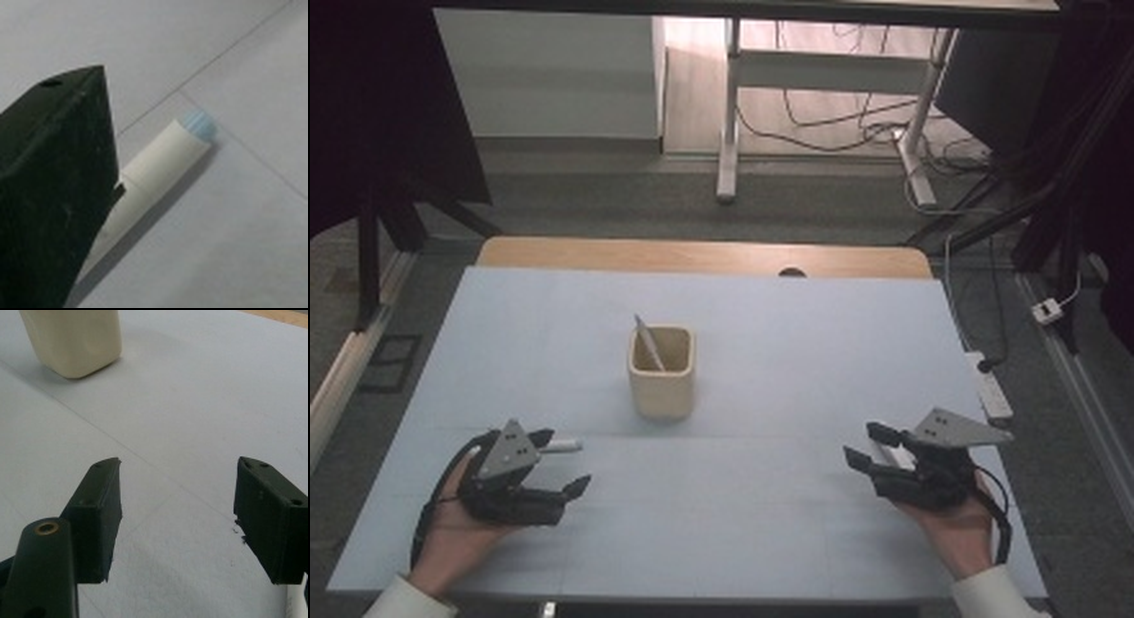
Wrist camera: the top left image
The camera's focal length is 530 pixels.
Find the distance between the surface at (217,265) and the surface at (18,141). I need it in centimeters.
7.0 centimeters

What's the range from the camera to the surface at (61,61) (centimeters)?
18.3 centimeters

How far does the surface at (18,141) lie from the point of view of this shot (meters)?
0.081 meters

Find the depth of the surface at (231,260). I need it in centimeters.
13.4 centimeters

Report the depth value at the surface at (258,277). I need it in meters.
0.130 meters

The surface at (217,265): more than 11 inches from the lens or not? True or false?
false

